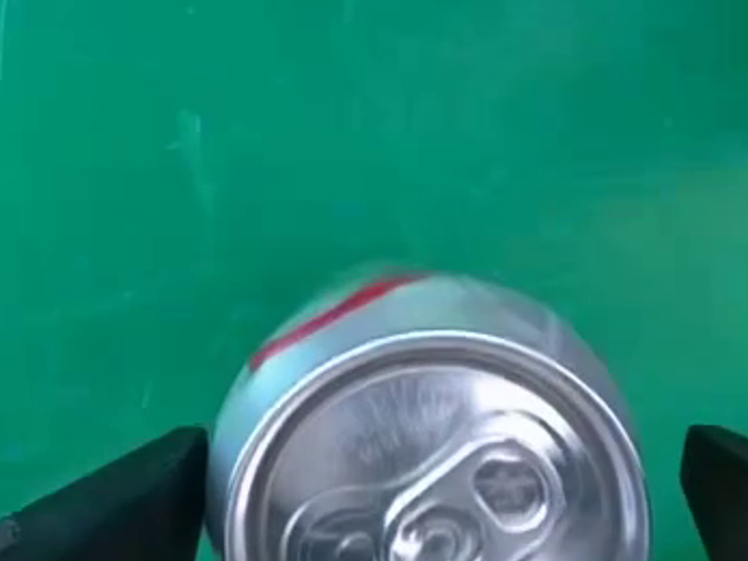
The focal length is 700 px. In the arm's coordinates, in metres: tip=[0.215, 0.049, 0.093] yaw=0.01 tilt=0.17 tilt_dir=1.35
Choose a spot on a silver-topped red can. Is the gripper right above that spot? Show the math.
Silver-topped red can: pixel (434, 525)
Going straight down, the gripper lands at: (466, 468)
Error right in the picture ≈ -0.007 m
Error up in the picture ≈ -0.002 m
Picture right, in the arm's axes = (cos(yaw), sin(yaw)) = (cos(0.01), sin(0.01)) = (1.000, 0.010)
Picture up, in the arm's axes = (-sin(yaw), cos(yaw)) = (-0.010, 1.000)
Move = error right × picture right + error up × picture up = -0.007 × (1.000, 0.010) + (-0.002) × (-0.010, 1.000) = (-0.007, -0.002) m
Target = tip + move = (0.215, 0.049) + (-0.007, -0.002) = (0.208, 0.047) m
Distance to move = √((-0.007)² + (-0.002)²) = 0.007 m
Lined up (within 0.02 m)? 0.007 < 0.02, so yes
